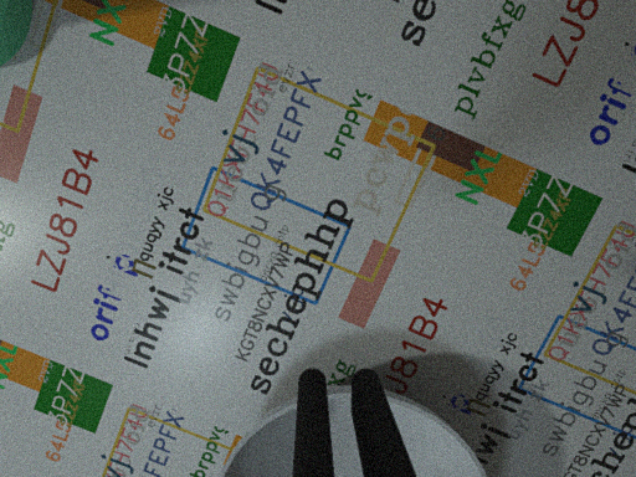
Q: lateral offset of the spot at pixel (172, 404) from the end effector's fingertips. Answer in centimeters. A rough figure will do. That's 12 cm to the left.
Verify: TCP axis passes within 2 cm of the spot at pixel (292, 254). No
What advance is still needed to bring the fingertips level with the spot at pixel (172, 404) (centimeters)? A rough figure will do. 14 cm in the pointing direction.
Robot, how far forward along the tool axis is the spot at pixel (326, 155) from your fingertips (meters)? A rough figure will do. Approx. 0.13 m.
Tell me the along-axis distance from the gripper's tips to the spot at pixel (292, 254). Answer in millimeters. Still 135 mm.
